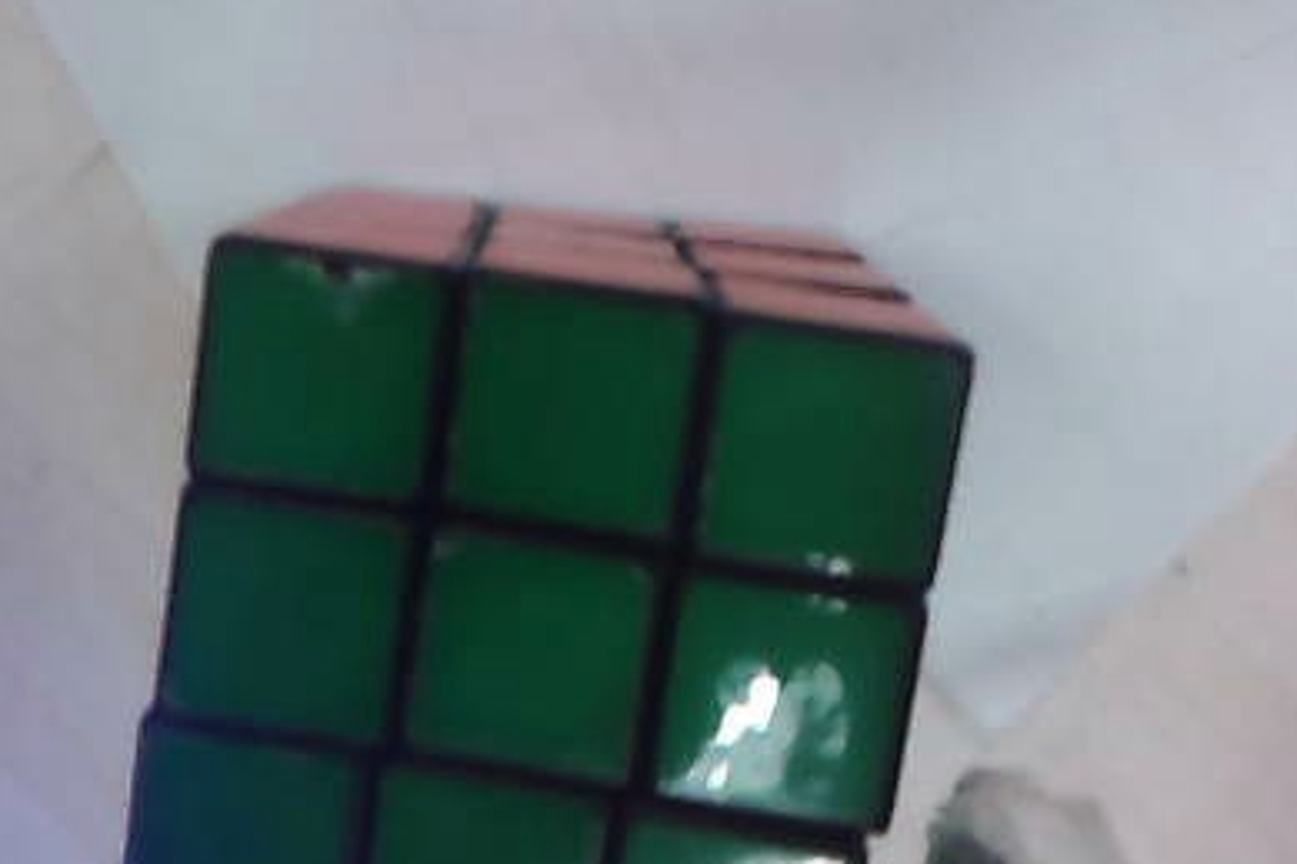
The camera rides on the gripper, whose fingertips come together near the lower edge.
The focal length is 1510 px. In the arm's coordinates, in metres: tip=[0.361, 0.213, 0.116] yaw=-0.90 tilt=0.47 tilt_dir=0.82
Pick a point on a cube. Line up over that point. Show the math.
Cube: at (551, 658)
Spot straight below the gripper: (400, 713)
Offset right in the image ~ 0.012 m
Offset up in the image ~ 0.005 m
Image right, in the arm's axes = (cos(yaw), sin(yaw)) = (cos(-0.90), sin(-0.90)) = (0.622, -0.783)
Image up, in the arm's axes = (-sin(yaw), cos(yaw)) = (0.783, 0.622)
Move = offset right * image right + offset up * image up = 0.012 * (0.622, -0.783) + 0.005 * (0.783, 0.622) = (0.011, -0.006) m
New position = tip + move = (0.361, 0.213) + (0.011, -0.006) = (0.372, 0.207) m
Length of the move = sqrt(0.011**2 + (-0.006)**2) = 0.013 m
Already lined up (within 0.02 m)? 0.013 < 0.02, so yes
